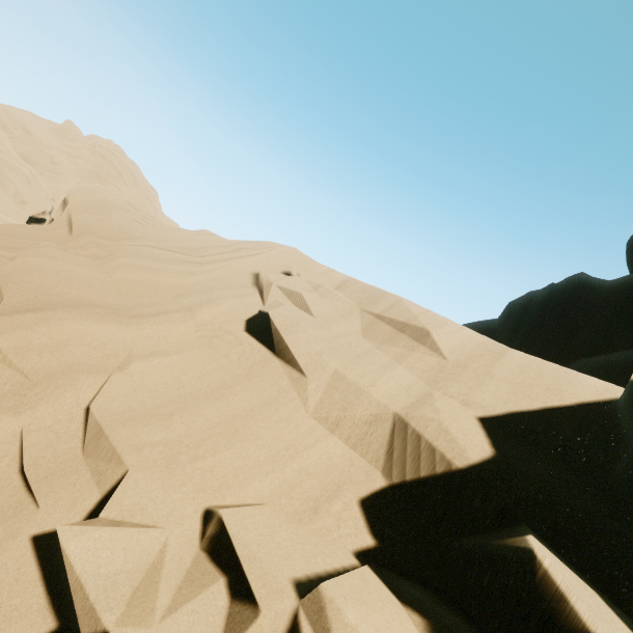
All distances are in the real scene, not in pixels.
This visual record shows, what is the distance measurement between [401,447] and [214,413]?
5.52 ft

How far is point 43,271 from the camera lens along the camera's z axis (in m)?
4.37

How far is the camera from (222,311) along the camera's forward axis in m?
4.46

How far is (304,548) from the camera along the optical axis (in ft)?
6.63

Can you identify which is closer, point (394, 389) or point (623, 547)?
point (623, 547)

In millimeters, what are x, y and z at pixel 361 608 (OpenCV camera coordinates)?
(202, 1313, 1516)

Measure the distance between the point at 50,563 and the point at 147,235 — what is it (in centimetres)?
638

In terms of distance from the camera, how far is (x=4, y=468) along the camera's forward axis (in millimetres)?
2715

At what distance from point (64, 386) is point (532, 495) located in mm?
3932

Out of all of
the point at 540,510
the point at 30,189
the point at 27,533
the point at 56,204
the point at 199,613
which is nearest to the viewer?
the point at 199,613

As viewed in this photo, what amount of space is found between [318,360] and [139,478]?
1772 mm

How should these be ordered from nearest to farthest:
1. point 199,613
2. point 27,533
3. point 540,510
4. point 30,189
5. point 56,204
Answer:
1. point 199,613
2. point 540,510
3. point 27,533
4. point 30,189
5. point 56,204

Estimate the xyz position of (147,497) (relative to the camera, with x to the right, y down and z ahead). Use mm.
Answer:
(-1178, 1264, 2320)

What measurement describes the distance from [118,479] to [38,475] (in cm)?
71

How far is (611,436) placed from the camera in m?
2.16

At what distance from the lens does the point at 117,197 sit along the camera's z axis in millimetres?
8127

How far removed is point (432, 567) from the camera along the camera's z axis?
205 centimetres

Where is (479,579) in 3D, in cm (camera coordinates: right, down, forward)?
(83, 134, 173)

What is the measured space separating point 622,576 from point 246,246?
7.27 metres

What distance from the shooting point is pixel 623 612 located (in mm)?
1509

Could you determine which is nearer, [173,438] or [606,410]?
[606,410]

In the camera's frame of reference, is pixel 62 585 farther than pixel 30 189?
No

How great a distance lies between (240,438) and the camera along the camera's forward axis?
9.38ft
